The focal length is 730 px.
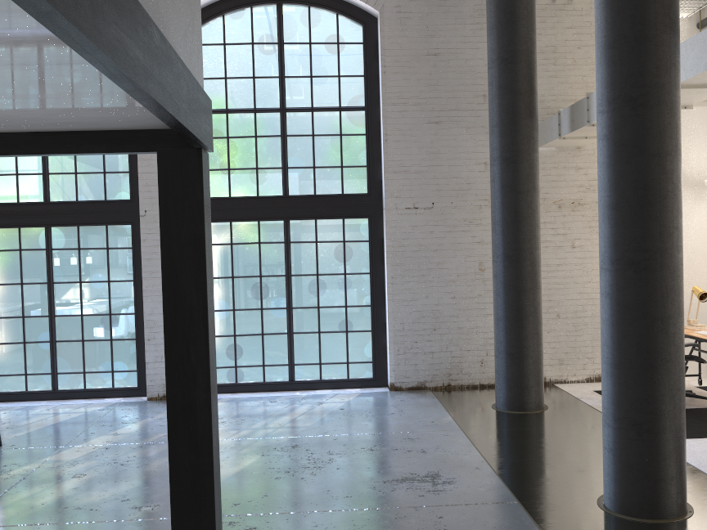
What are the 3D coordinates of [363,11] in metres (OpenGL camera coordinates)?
(0.13, 3.23, -9.26)

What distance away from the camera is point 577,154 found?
9.18 m

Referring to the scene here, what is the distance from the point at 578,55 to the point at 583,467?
5.50 meters

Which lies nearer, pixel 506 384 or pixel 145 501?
pixel 145 501

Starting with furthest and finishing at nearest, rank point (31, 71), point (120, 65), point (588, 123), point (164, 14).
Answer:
point (588, 123) → point (164, 14) → point (31, 71) → point (120, 65)

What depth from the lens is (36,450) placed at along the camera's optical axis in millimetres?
6836

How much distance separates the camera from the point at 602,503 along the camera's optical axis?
500 centimetres

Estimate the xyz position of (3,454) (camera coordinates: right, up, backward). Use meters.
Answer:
(-3.25, -1.76, -6.73)

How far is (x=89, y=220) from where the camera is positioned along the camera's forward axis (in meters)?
9.16

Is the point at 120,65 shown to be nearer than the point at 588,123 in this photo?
Yes

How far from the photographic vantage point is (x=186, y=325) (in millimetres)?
2568

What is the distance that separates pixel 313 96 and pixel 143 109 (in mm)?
7217

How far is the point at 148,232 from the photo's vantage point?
8.95 metres

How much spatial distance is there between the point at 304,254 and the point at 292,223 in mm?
430

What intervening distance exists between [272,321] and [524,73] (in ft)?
14.1

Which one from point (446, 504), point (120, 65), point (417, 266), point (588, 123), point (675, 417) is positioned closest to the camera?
point (120, 65)

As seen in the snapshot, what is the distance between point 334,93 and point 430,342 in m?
3.41

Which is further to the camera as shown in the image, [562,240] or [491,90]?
[562,240]

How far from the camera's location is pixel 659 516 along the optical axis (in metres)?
4.68

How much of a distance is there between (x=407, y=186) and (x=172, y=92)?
7.22m

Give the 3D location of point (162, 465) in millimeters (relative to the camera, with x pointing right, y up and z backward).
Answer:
(-1640, -1724, -6216)

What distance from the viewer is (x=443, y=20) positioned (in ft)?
29.7

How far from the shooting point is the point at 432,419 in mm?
7555
